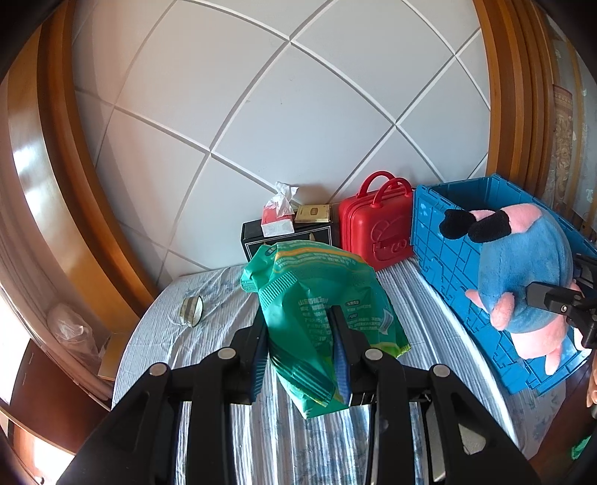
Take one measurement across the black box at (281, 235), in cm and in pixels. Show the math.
Actual size ≈ 29.1 cm
Edges: (241, 242), (336, 227)
Apparent size = sqrt((336 - 241)^2 + (242 - 227)^2) = 96 px
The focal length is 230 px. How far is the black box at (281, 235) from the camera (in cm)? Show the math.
Depth = focal length * actual size / apparent size = 230 * 29.1 / 96 = 69.7 cm
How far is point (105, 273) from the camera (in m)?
0.655
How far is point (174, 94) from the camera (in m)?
0.490
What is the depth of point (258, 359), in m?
0.082
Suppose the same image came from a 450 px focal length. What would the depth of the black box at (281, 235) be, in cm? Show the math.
Depth = focal length * actual size / apparent size = 450 * 29.1 / 96 = 136.4 cm
